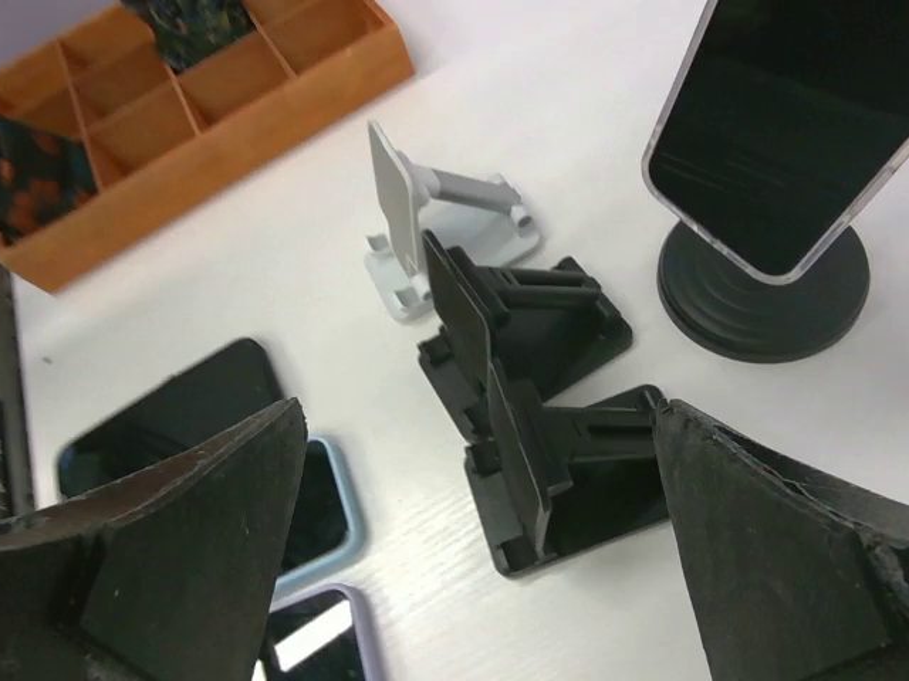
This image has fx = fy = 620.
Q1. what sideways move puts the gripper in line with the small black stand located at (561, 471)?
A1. It comes to 3.1 cm to the right.

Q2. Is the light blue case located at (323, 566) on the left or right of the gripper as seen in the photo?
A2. left

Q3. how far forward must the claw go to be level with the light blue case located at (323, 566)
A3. Around 3.1 cm forward.

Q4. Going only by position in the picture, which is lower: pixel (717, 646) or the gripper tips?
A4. Pixel (717, 646) is lower in the picture.

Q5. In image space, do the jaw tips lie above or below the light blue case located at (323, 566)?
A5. In the picture, the jaw tips are above the light blue case located at (323, 566).

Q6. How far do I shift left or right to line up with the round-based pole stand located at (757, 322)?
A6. Roughly 14.9 cm to the right for the round-based pole stand located at (757, 322).

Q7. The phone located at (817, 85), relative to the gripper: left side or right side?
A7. Confirmed: right.

